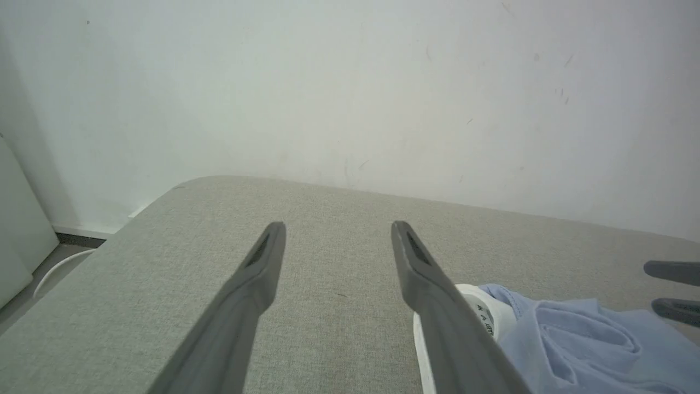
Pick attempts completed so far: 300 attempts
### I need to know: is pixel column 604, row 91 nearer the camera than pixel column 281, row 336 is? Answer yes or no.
no

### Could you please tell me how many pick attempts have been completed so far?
So far, 300 pick attempts have been completed.

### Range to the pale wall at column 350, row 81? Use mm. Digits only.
538

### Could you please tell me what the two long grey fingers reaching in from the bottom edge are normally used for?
Gripping and picking up objects

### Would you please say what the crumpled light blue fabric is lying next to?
A white rounded object

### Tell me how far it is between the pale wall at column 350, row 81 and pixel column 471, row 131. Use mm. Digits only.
278

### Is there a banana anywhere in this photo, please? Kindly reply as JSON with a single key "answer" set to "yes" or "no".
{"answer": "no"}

